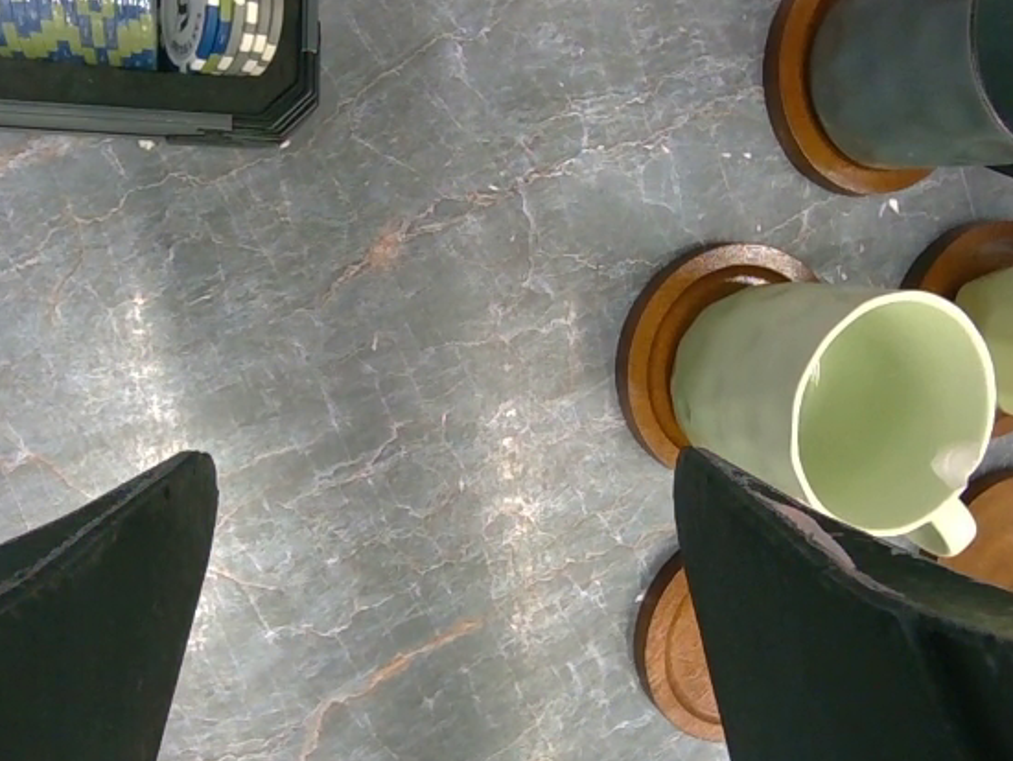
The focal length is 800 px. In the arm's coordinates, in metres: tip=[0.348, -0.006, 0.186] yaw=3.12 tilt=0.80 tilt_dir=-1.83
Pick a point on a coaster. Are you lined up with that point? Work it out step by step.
Coaster: pixel (652, 365)
Where the gripper would land, going straight down: (338, 366)
Offset right in the image ≈ 0.133 m
Offset up in the image ≈ -0.003 m
Image right, in the arm's axes = (cos(yaw), sin(yaw)) = (cos(3.12), sin(3.12)) = (-1.000, 0.022)
Image up, in the arm's axes = (-sin(yaw), cos(yaw)) = (-0.022, -1.000)
Move = offset right × image right + offset up × image up = 0.133 × (-1.000, 0.022) + (-0.003) × (-0.022, -1.000) = (-0.133, 0.006) m
Target = tip + move = (0.348, -0.006) + (-0.133, 0.006) = (0.215, 0.000) m
Distance to move = √((-0.133)² + 0.006²) = 0.133 m
Lined up (within 0.02 m)? 0.133 ≥ 0.02, so no
